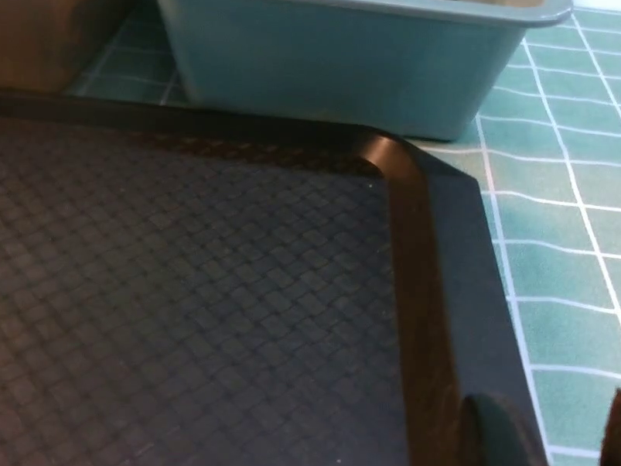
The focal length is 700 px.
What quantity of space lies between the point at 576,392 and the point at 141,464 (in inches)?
6.70

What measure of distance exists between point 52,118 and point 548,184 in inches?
10.79

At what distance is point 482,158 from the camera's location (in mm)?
403

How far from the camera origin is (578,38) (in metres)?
0.54

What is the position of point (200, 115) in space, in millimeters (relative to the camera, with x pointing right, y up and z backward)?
(-60, 64, -388)

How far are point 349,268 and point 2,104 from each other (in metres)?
0.22

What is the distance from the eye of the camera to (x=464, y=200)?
1.051ft

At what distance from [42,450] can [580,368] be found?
0.21 meters

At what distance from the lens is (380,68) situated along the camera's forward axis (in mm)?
370

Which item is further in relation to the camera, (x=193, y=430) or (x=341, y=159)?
(x=341, y=159)

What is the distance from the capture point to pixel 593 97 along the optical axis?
46.9cm

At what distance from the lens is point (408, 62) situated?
36.4cm

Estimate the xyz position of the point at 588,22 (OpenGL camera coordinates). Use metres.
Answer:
(0.219, 0.165, -0.563)

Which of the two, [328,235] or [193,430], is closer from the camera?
[193,430]

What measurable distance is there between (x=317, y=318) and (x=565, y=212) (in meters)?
0.16

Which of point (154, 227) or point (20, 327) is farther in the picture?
point (154, 227)

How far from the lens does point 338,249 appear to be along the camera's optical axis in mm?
323

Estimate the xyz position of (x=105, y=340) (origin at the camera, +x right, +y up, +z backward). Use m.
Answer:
(-0.079, -0.041, -0.269)

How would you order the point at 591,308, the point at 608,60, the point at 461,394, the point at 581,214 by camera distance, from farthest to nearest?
the point at 608,60 → the point at 581,214 → the point at 591,308 → the point at 461,394

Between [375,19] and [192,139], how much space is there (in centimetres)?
11.6

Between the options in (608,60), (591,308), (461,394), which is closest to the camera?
(461,394)

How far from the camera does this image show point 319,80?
38.5 centimetres

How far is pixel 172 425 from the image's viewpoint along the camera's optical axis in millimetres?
241
